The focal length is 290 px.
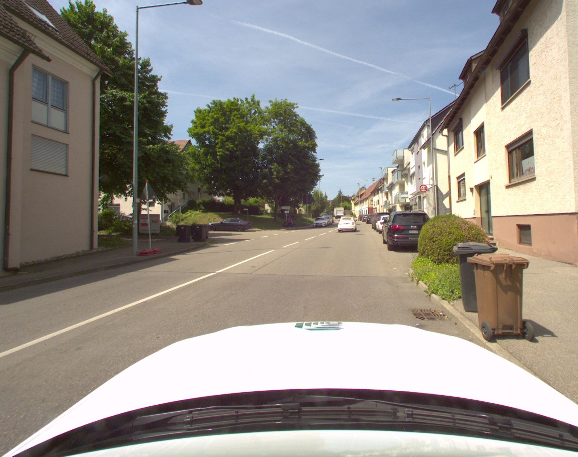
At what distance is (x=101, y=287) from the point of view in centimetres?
703

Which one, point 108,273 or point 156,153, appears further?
point 156,153

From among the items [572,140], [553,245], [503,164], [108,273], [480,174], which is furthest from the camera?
[480,174]

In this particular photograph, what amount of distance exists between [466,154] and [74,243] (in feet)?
61.9

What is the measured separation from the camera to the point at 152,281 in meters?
7.35

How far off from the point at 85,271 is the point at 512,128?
44.7 ft

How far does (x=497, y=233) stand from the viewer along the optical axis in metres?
10.5

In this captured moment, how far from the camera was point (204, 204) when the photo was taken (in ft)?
137

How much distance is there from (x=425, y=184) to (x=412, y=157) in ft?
36.6

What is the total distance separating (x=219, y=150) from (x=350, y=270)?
2998 centimetres

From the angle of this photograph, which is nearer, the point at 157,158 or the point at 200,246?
the point at 200,246

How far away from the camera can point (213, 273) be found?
830 centimetres

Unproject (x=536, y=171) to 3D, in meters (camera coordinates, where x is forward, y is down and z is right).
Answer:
(7.46, -1.57, 6.90)

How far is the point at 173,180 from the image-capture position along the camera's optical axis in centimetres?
1882

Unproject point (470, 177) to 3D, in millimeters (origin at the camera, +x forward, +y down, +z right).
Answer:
(13478, -2451, 8970)

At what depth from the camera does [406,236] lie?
1128cm

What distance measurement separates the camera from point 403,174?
3575 centimetres

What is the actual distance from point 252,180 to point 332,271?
104ft

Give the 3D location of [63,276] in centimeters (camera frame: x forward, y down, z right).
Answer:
(813, 119, -573)

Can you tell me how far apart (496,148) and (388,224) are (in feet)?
16.5

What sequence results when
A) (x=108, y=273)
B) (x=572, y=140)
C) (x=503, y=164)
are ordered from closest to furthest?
1. (x=572, y=140)
2. (x=108, y=273)
3. (x=503, y=164)

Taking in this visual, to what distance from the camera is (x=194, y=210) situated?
134 feet

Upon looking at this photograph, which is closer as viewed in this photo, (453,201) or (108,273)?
(108,273)
